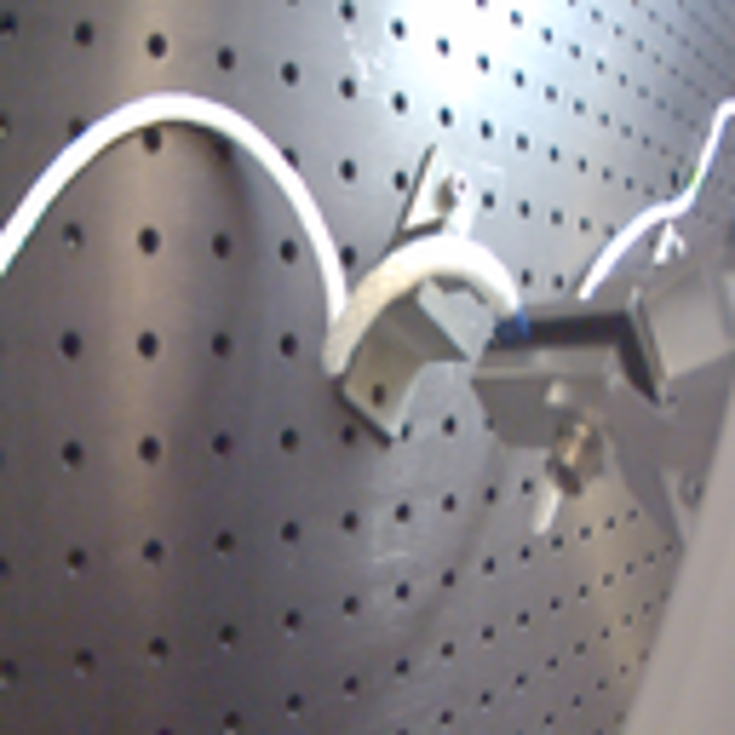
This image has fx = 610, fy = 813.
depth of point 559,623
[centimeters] About 28.6 cm
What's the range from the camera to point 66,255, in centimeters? About 15.8 cm
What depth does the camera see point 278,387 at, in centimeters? About 19.8 cm
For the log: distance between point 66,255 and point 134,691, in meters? About 0.102 m
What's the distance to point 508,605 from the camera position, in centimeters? About 26.3 cm
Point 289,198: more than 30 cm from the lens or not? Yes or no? No
